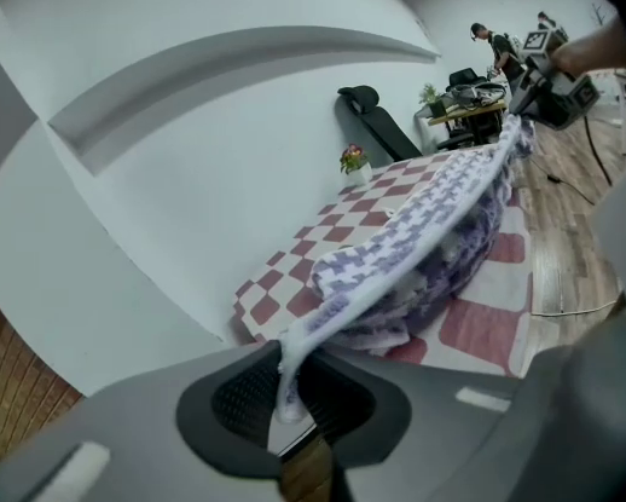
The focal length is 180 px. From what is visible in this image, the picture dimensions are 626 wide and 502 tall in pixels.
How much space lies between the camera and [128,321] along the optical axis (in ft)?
0.860

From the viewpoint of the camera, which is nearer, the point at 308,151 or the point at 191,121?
the point at 191,121

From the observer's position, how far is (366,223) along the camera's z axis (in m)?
0.470

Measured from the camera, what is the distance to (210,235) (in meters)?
0.527

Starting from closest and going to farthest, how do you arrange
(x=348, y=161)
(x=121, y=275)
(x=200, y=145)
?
(x=121, y=275)
(x=200, y=145)
(x=348, y=161)

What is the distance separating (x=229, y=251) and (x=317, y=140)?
61.4 centimetres

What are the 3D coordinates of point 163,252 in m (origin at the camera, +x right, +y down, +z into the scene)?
(-0.447, 0.004, 0.440)

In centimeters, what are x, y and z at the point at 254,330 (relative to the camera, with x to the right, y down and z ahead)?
(-12.1, 17.1, 35.3)

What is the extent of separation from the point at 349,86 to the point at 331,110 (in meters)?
0.306

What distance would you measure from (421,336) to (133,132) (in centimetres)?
83.1

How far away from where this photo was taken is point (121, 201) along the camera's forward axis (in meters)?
0.347

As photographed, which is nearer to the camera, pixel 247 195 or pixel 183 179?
pixel 183 179

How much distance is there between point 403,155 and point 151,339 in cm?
117.3

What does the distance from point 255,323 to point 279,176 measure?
53.4cm

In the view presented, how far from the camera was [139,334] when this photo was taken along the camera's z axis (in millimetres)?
277

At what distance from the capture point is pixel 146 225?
403mm

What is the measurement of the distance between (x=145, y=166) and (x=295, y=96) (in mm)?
675

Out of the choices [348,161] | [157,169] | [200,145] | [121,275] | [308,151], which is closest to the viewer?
[121,275]

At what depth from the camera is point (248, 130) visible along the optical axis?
1.850 ft

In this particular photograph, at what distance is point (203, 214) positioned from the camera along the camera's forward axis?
507 millimetres

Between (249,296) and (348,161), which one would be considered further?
(348,161)

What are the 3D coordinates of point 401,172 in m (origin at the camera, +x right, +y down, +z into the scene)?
(0.324, -0.279, 0.605)

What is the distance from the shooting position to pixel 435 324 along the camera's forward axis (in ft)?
0.656
